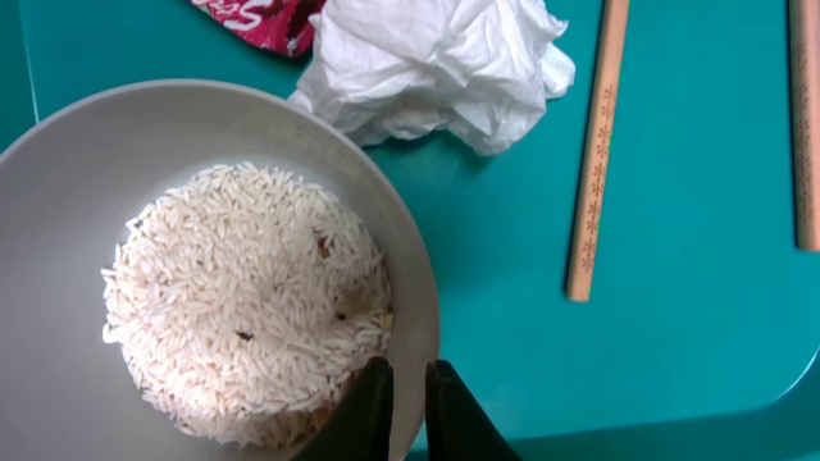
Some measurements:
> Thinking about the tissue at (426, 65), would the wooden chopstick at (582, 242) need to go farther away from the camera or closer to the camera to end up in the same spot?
closer
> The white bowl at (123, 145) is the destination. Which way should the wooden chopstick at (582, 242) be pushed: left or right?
left
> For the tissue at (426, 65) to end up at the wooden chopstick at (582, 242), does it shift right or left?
right
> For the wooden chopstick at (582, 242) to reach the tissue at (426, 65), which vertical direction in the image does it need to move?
up
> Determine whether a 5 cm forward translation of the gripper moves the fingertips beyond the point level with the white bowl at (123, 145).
Yes.
